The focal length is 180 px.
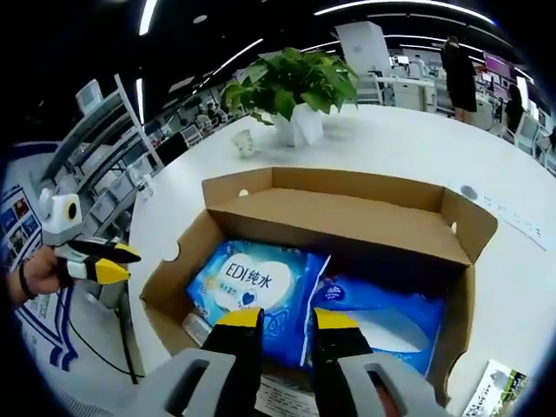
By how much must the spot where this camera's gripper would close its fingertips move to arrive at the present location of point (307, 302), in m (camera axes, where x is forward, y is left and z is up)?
(0.007, -0.005, -0.007)

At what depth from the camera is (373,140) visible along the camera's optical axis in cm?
42.7

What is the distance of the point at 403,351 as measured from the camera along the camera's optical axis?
8.5cm

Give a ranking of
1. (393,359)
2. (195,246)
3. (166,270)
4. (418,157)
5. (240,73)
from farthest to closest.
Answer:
(240,73)
(418,157)
(195,246)
(166,270)
(393,359)

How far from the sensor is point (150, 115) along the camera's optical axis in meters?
3.848

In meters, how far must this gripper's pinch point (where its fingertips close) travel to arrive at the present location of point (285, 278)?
0.043

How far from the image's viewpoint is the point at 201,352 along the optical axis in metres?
0.051

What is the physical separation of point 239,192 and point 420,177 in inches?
13.08

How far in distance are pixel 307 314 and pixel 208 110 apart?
20.760 feet

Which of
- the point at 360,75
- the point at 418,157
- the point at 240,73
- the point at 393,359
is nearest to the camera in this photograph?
the point at 393,359

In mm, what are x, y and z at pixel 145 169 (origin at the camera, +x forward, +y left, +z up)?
(1455, 1481, 568)

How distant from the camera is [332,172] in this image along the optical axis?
275 mm

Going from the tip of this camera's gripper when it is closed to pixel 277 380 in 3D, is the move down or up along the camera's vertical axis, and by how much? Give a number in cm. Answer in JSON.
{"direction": "down", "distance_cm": 9.8}

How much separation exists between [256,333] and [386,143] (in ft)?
1.629

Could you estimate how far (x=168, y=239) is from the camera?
1.269 ft

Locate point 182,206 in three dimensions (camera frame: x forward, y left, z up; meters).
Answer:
(0.488, 0.310, 0.052)

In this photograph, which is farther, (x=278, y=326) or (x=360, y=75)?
(x=360, y=75)

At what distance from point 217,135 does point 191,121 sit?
5.029 meters

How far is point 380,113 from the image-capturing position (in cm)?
59.6

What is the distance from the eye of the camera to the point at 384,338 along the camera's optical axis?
97 millimetres

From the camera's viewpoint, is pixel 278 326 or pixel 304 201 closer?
pixel 278 326

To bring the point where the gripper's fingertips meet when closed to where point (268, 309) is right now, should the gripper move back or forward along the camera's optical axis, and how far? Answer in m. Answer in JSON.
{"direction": "forward", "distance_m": 0.026}

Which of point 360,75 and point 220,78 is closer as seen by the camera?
point 360,75

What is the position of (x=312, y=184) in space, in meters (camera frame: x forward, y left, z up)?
(0.300, -0.043, 0.065)

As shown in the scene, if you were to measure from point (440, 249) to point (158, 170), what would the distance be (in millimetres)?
2130

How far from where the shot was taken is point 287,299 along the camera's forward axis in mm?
153

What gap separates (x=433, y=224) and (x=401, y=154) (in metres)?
0.278
